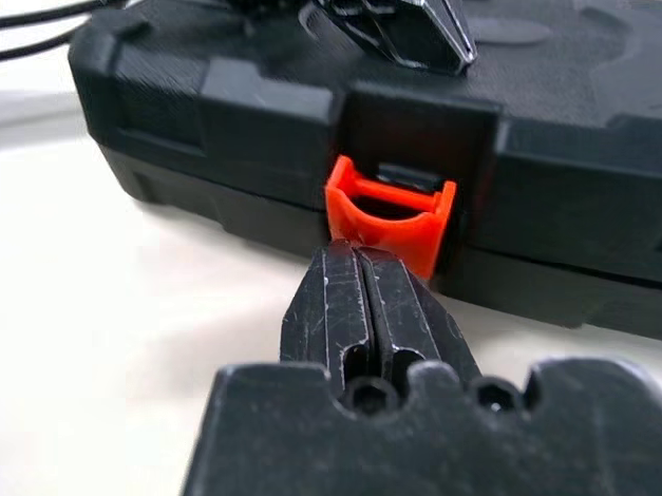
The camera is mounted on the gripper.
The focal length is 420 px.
distance between point x=609, y=144 and point x=591, y=60 (cm):
3.9
point x=202, y=220 depth estimate (cm):
15.3
point x=620, y=175 ↔ point x=193, y=389 distance (cm):
11.0
point x=148, y=204 to point x=434, y=115 straight line (cm):
11.4
point x=591, y=60 range from camera (cm):
11.1
